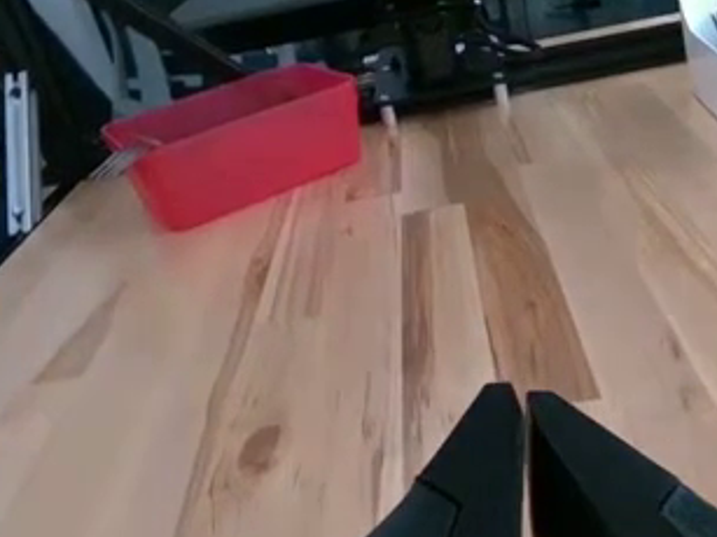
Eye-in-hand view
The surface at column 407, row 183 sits 22.9 inches from the camera.
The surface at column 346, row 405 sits 14.2 inches from the camera.
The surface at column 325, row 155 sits 24.7 inches from the camera.
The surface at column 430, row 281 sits 17.4 inches from the camera.
